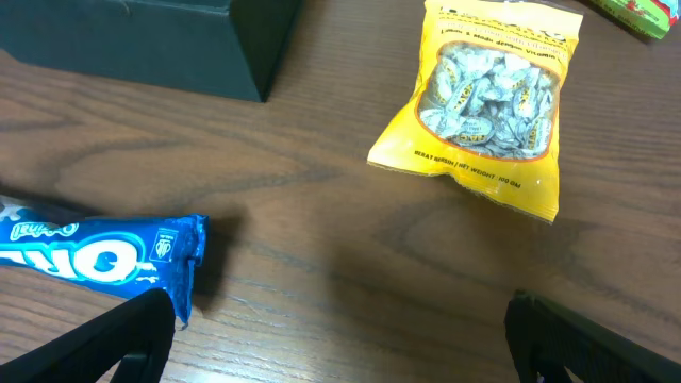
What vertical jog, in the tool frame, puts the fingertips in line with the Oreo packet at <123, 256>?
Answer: It's 2.9 cm down in the gripper's frame.
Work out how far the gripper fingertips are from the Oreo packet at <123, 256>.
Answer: About 12.8 cm.
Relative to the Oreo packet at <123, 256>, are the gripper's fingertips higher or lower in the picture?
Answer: The gripper's fingertips are lower in the picture.
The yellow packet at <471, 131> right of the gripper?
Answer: Yes.
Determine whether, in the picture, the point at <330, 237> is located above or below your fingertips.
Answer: The point at <330, 237> appears above the fingertips in the picture.
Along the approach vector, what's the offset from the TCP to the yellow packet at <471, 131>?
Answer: 12.5 cm.
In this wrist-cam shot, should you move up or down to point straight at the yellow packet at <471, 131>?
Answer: Camera frame says up.
